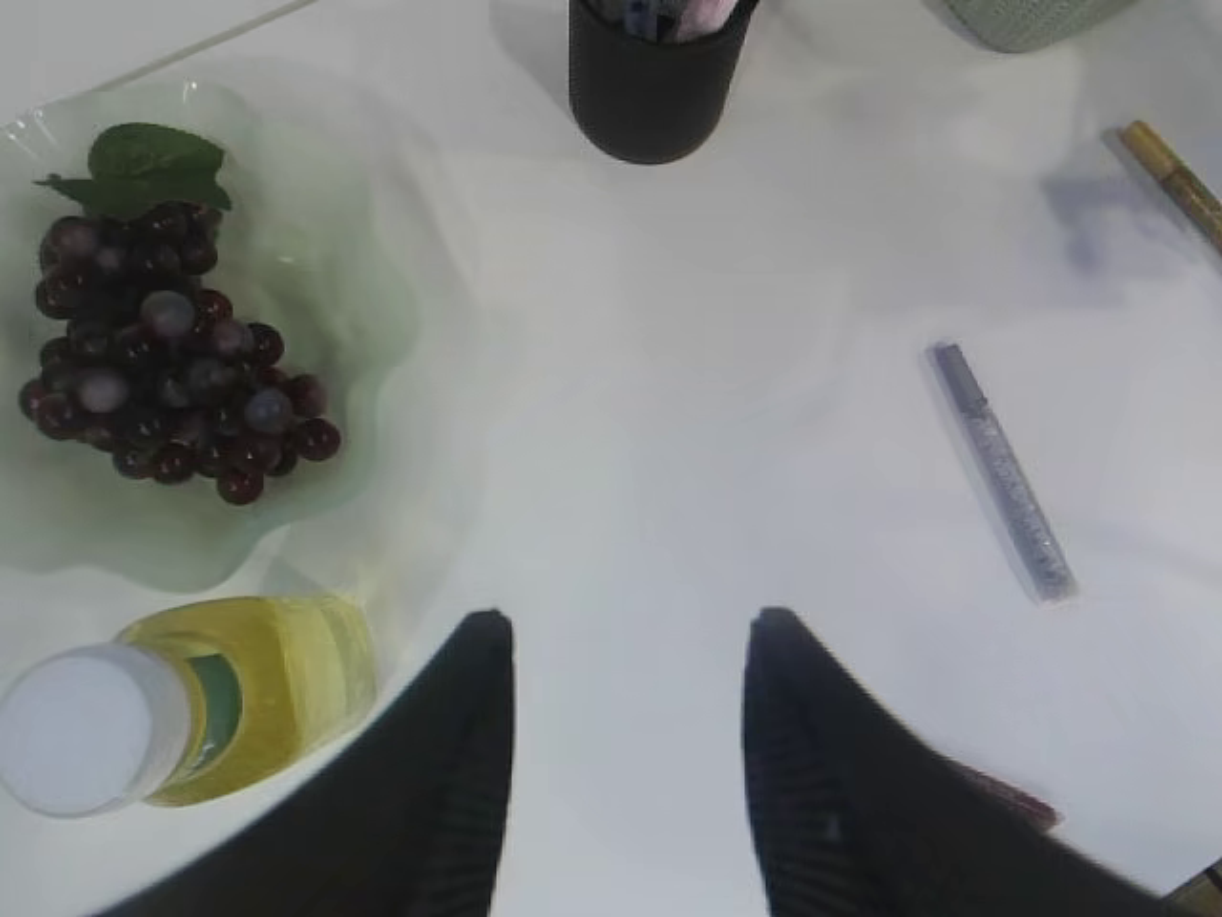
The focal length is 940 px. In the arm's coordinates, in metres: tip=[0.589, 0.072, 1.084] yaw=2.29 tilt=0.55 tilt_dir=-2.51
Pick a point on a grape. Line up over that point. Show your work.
Grape: at (104, 390)
Going straight down, the gripper lands at: (581, 622)
Gap right in the picture ≈ -0.187 m
Gap up in the picture ≈ 0.088 m
Picture right, in the arm's axes = (cos(yaw), sin(yaw)) = (cos(2.29), sin(2.29)) = (-0.659, 0.752)
Picture up, in the arm's axes = (-sin(yaw), cos(yaw)) = (-0.752, -0.659)
Move = gap right × picture right + gap up × picture up = -0.187 × (-0.659, 0.752) + 0.088 × (-0.752, -0.659) = (0.057, -0.199) m
New position = tip + move = (0.589, 0.072) + (0.057, -0.199) = (0.646, -0.127) m
Distance to move = √(0.057² + (-0.199)²) = 0.207 m
Lined up to begin with (within 0.02 m)? 0.207 ≥ 0.02, so no
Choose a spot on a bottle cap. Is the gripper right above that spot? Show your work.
Bottle cap: at (96, 725)
Going straight down, the gripper lands at: (581, 622)
Gap right in the picture ≈ -0.118 m
Gap up in the picture ≈ -0.020 m
Picture right, in the arm's axes = (cos(yaw), sin(yaw)) = (cos(2.29), sin(2.29)) = (-0.659, 0.752)
Picture up, in the arm's axes = (-sin(yaw), cos(yaw)) = (-0.752, -0.659)
Move = gap right × picture right + gap up × picture up = -0.118 × (-0.659, 0.752) + (-0.020) × (-0.752, -0.659) = (0.093, -0.076) m
New position = tip + move = (0.589, 0.072) + (0.093, -0.076) = (0.682, -0.004) m
Distance to move = √(0.093² + (-0.076)²) = 0.120 m
Lined up (within 0.02 m)? 0.120 ≥ 0.02, so no
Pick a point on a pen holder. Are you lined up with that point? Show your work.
Pen holder: at (646, 100)
Going straight down, the gripper lands at: (581, 622)
Gap right in the picture ≈ 0.024 m
Gap up in the picture ≈ 0.230 m
Picture right, in the arm's axes = (cos(yaw), sin(yaw)) = (cos(2.29), sin(2.29)) = (-0.659, 0.752)
Picture up, in the arm's axes = (-sin(yaw), cos(yaw)) = (-0.752, -0.659)
Move = gap right × picture right + gap up × picture up = 0.024 × (-0.659, 0.752) + 0.230 × (-0.752, -0.659) = (-0.189, -0.134) m
New position = tip + move = (0.589, 0.072) + (-0.189, -0.134) = (0.400, -0.062) m
Distance to move = √((-0.189)² + (-0.134)²) = 0.232 m
Lined up (within 0.02 m)? 0.232 ≥ 0.02, so no
